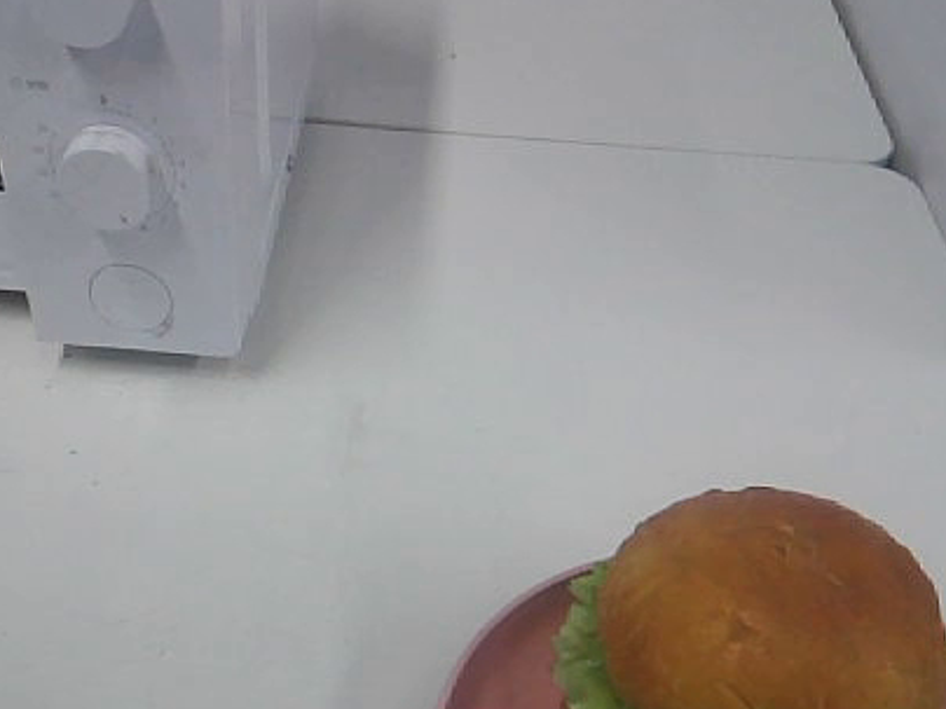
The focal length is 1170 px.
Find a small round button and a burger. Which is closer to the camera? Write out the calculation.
Small round button: at (132, 300), depth ≈ 49.5 cm
Burger: at (766, 616), depth ≈ 31.3 cm
Depths: 31.3 < 49.5
Answer: burger
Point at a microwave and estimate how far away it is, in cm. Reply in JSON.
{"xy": [78, 148], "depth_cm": 43.2}
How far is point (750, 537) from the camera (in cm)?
33.0
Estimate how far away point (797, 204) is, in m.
0.631
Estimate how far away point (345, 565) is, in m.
0.454
